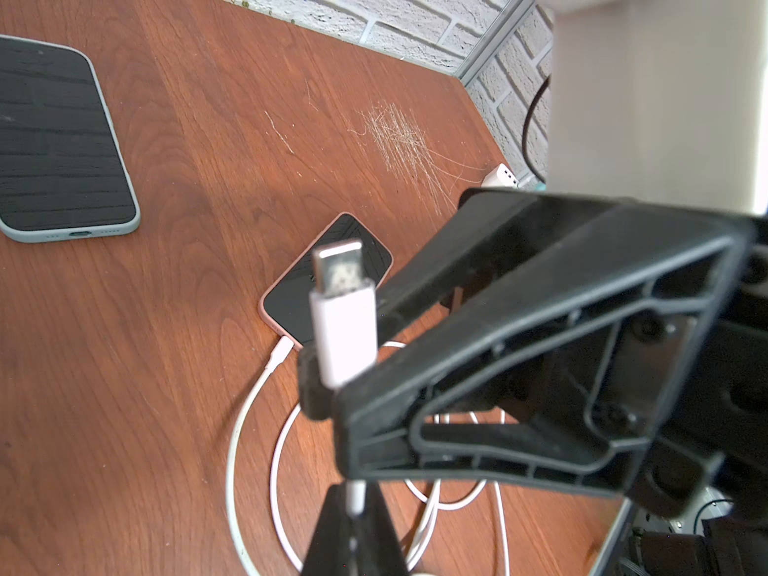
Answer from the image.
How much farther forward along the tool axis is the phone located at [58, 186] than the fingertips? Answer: 16.3 centimeters
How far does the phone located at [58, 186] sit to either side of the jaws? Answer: 19.4 centimeters left
